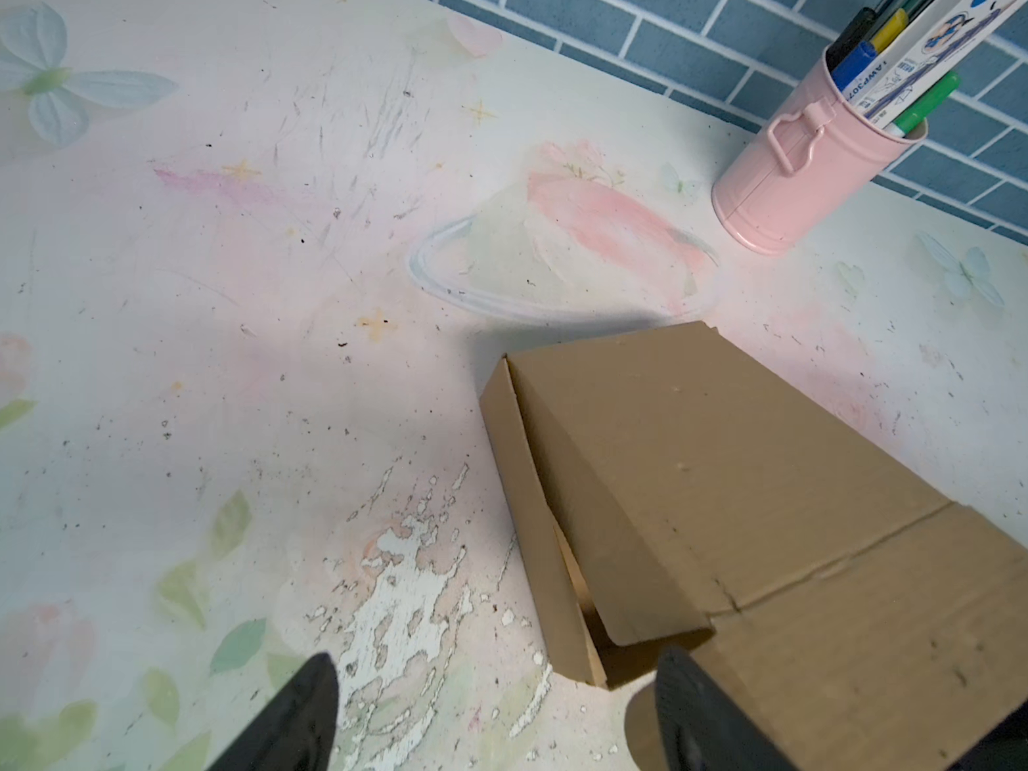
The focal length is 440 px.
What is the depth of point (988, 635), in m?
0.158
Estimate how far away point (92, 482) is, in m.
0.220
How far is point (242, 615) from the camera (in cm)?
21.6
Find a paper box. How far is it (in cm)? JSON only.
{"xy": [718, 526], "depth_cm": 17.5}
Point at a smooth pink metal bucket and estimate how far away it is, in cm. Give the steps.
Location: (820, 151)
Edge pixels: (765, 126), (848, 195)
Apparent span = √((848 - 765)² + (195 - 126)²) = 108 px
Physical span ≈ 8.5 cm
Distance = focal length · physical span / apparent span = 440 · 8.5 / 108 = 34.6 cm
